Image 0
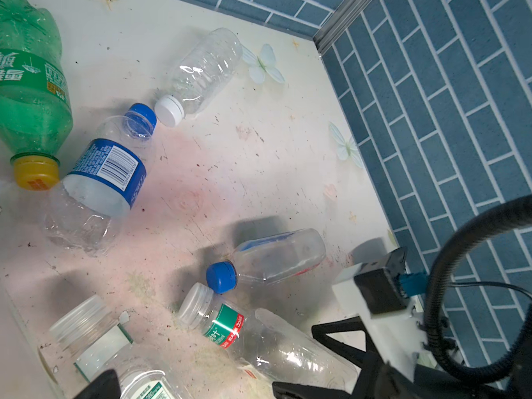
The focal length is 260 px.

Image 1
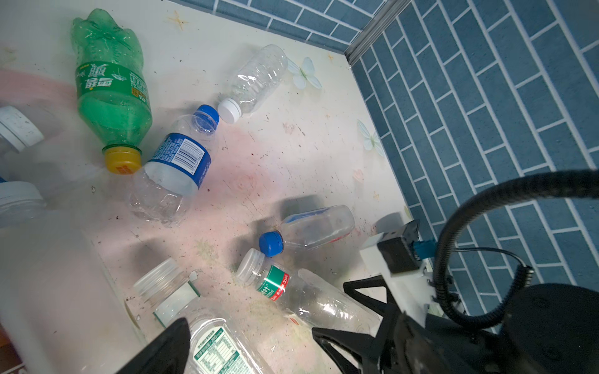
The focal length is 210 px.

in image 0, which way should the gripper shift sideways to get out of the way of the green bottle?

right

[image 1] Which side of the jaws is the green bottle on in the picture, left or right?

left

